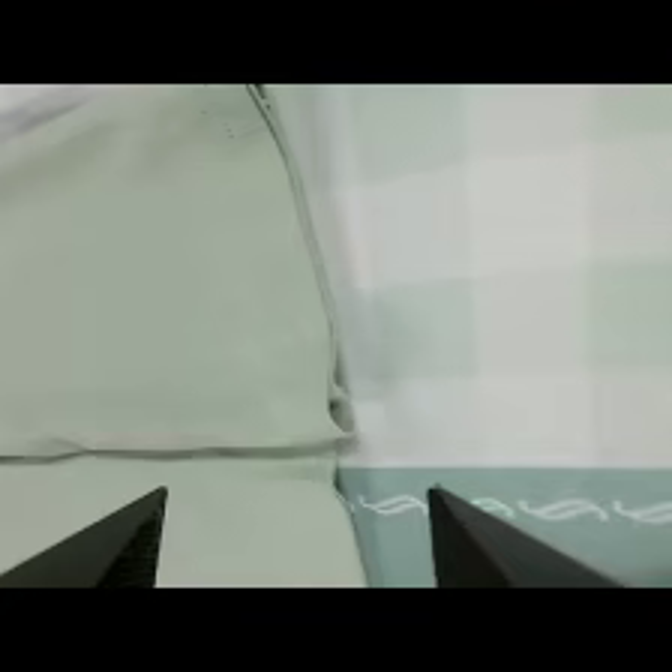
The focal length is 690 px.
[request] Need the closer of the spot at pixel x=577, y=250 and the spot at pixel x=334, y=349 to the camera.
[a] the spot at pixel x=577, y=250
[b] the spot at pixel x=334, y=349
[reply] [a]
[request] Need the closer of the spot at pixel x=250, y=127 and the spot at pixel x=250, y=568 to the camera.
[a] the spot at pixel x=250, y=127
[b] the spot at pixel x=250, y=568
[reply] [a]
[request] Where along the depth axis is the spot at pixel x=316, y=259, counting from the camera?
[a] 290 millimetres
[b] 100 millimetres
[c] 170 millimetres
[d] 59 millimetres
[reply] [a]
